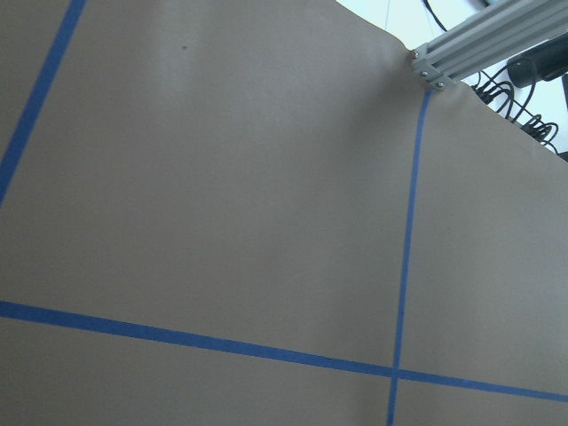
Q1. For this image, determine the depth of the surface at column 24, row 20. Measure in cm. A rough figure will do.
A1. ~30 centimeters

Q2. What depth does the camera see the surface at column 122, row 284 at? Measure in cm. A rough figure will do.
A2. ~31 centimeters

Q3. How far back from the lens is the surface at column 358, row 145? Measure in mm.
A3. ~479 millimeters

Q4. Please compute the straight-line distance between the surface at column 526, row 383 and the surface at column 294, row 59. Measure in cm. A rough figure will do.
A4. ~57 centimeters

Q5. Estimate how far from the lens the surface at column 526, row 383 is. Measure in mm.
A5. ~612 millimeters

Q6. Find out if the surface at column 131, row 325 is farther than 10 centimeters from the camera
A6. Yes

